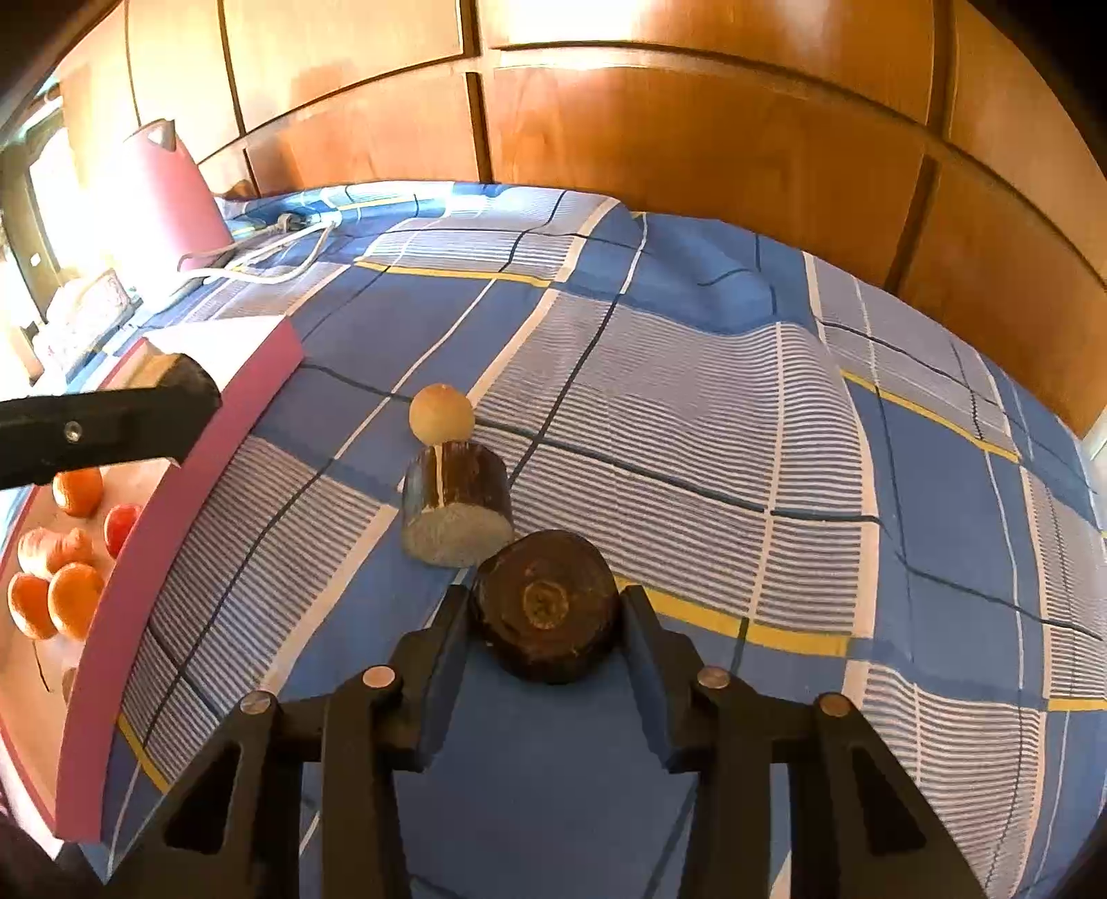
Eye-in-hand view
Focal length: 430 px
Prompt: In centimetres, what is the displacement from the camera's optical center to the dark cut cylinder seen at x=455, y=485? Use the axes x right, y up, z backward.
Response: (-2.5, -0.1, -11.7)

